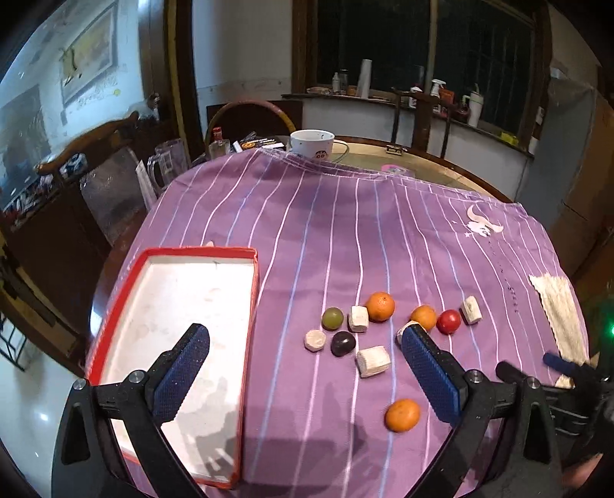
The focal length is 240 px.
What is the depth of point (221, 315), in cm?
28.0
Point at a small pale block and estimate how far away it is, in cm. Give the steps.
Position in the image: (357, 318)
Opposite edges: (358, 305), (358, 333)
Span in pixels = 333 - 305 = 28 px
Actual span: about 3.3 cm
Distance = focal length * actual span / span in pixels = 240 * 3.3 / 28 = 28.3 cm
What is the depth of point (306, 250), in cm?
35.8
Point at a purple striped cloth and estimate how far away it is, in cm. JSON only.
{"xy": [345, 238], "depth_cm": 38.6}
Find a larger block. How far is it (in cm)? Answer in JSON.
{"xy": [373, 361], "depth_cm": 21.8}
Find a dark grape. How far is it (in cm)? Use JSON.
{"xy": [342, 343], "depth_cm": 24.1}
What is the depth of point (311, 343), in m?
0.243
